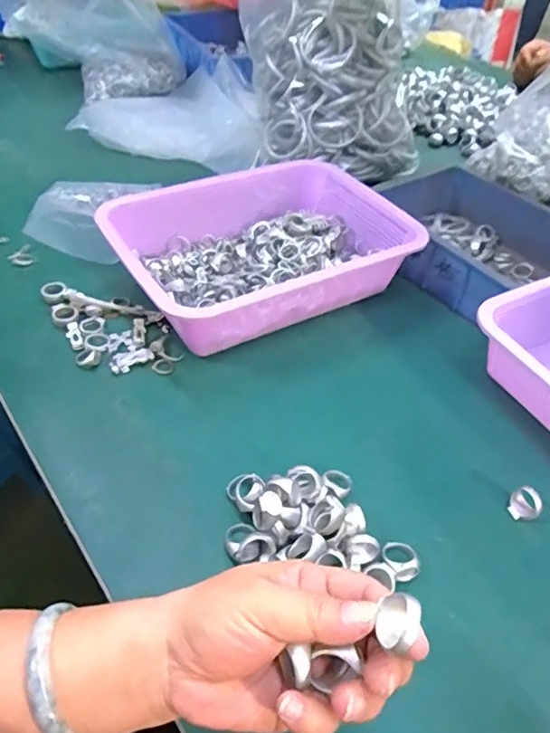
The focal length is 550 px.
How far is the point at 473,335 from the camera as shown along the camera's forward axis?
23.19 inches

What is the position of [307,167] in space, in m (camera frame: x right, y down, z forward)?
(0.040, -0.246, 0.684)

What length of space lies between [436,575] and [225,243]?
1.372 ft

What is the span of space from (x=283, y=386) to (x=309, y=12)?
1.554 feet

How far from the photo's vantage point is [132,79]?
1.003 metres

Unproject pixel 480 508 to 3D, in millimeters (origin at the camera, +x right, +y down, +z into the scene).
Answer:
(163, 112, 438)

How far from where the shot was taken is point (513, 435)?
0.496 m

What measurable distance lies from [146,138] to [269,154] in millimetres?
200

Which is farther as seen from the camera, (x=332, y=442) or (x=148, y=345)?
(x=148, y=345)

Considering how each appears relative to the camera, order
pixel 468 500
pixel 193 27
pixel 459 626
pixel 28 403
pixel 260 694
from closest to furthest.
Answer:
pixel 260 694 < pixel 459 626 < pixel 468 500 < pixel 28 403 < pixel 193 27

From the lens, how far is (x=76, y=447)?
1.485 feet

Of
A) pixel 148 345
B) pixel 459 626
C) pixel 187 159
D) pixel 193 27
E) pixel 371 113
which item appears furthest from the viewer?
pixel 193 27

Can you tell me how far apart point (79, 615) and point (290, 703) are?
115 mm

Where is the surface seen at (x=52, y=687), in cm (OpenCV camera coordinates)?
(-10.1, 14.5, 25.0)

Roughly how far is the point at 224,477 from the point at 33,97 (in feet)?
2.949

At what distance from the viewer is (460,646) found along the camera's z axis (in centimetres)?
36.3

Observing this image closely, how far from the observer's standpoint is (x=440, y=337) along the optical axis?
0.584 m

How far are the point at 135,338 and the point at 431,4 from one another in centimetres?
107.8

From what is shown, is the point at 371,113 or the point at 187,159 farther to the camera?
the point at 187,159

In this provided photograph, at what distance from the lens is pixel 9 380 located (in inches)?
20.17

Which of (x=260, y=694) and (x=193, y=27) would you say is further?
(x=193, y=27)

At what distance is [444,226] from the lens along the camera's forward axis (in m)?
0.714

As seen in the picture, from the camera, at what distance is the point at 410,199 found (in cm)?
74.8
